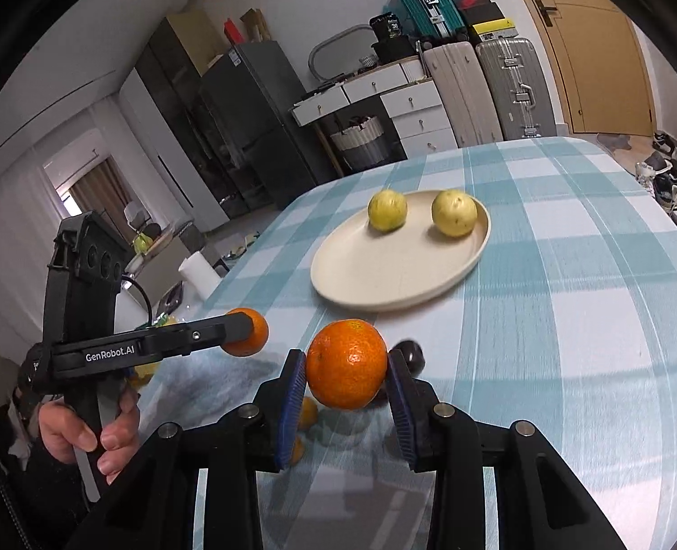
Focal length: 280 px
Q: distance between point column 477, row 175 and the paper roll @ column 199, row 273? Answer: approx 24.6 in
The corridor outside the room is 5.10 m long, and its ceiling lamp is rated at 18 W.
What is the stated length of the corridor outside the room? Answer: The length is 5.10 m.
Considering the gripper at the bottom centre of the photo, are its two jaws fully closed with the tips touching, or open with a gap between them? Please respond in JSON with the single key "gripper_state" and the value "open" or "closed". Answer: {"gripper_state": "open"}
What's the range from the camera to point column 213, row 204? Answer: Maybe 110.5 in.
What's the range from the camera to point column 394, row 272? Answer: 10.7 in from the camera.
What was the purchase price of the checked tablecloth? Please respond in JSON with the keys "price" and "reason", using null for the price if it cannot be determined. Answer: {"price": null, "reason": "The price of the tablecloth cannot be determined from the photo."}
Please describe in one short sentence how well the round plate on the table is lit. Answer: The plate is adequately lit and clearly visible.
Give the depth of the paper roll @ column 199, row 273 relative to the camera. Answer: The camera is 24.4 in from the paper roll @ column 199, row 273.
